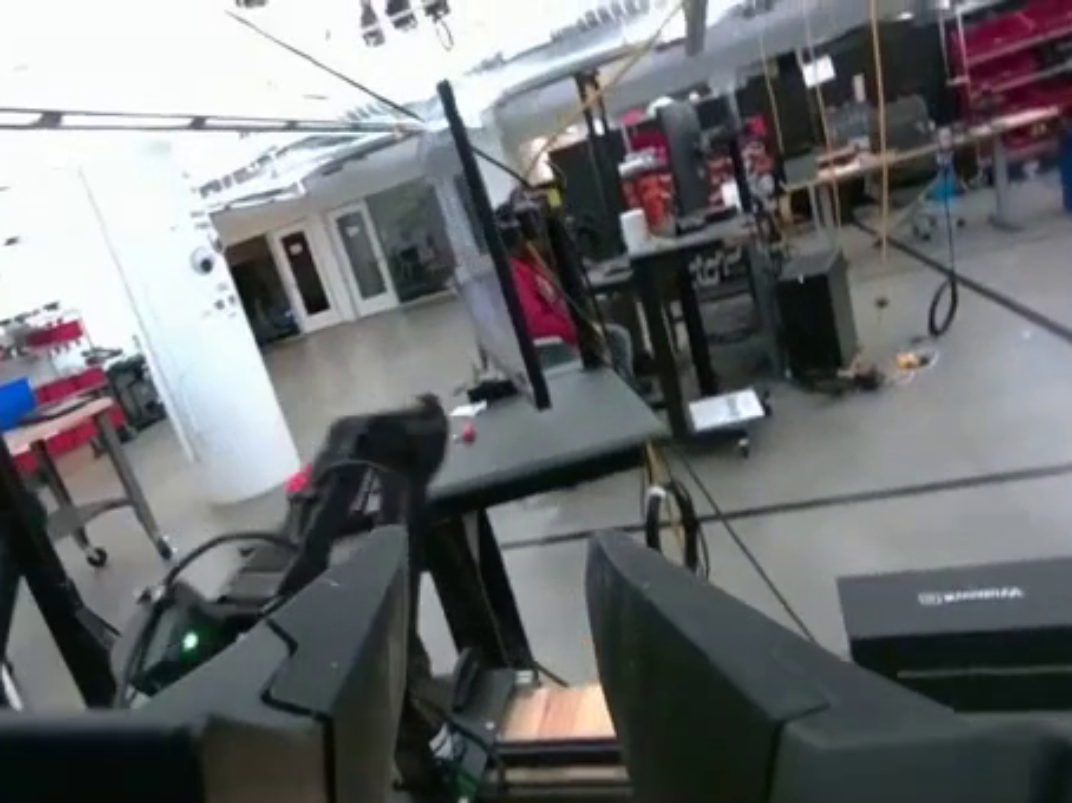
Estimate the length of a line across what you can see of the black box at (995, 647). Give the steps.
True span ≈ 32.7 cm
Opposite edges: (993, 565), (997, 709)
Span in the image = √((997 - 993)² + (709 - 565)²) = 144 px
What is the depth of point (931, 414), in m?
3.068
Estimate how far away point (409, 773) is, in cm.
75.6
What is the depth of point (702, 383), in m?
3.702
